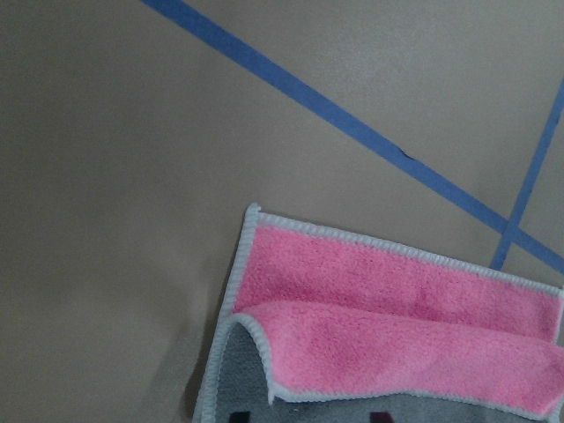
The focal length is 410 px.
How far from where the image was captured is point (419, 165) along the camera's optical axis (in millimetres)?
234

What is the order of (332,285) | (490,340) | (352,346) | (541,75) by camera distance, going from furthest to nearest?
(541,75), (490,340), (332,285), (352,346)

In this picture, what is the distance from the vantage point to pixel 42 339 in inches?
6.63

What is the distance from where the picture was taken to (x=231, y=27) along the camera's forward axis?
0.187m

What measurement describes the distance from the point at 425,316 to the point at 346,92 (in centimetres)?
13.7

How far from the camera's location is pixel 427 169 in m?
0.236

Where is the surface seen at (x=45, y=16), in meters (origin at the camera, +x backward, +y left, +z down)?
(-0.160, 0.093, -0.077)

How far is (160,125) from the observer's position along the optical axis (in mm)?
179

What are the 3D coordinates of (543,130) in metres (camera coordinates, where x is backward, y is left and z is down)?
(-0.270, -0.173, -0.055)

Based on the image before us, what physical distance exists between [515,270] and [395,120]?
0.447 feet

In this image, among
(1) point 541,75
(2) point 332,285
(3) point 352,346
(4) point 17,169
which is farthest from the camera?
(1) point 541,75

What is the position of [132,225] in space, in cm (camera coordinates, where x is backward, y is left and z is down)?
(-17.8, 6.5, 0.5)

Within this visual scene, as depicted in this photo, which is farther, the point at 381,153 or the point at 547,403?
the point at 547,403

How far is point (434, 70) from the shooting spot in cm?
23.2

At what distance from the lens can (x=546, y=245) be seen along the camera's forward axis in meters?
0.281

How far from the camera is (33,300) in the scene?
166 millimetres

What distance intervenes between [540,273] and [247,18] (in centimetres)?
25.2

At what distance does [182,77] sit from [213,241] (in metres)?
0.075

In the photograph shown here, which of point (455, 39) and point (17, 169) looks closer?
point (17, 169)

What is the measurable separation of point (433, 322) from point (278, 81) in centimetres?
15.4

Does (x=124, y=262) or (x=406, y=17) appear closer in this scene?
(x=124, y=262)

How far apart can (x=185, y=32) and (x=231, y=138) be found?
5.0 centimetres

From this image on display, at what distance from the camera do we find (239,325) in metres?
0.189
